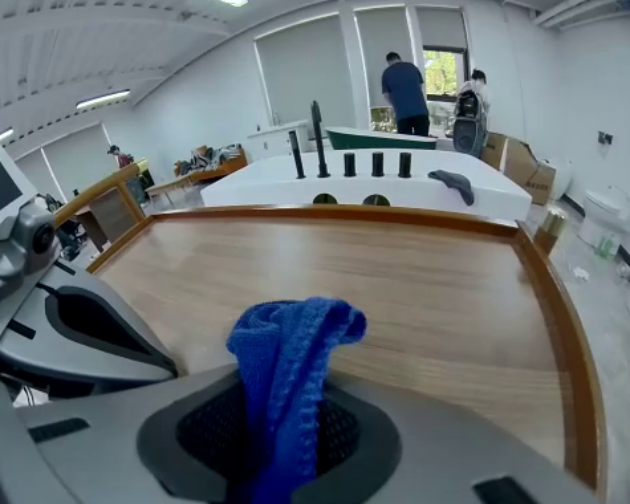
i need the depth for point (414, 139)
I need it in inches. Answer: about 77.0 inches
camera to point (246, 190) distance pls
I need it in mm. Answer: about 910 millimeters
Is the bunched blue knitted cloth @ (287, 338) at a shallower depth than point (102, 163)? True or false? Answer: true
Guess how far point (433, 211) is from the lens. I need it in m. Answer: about 0.217 meters
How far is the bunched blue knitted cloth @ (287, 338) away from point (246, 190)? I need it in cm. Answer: about 94.9 centimeters
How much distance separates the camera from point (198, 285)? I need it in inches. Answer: about 7.3 inches
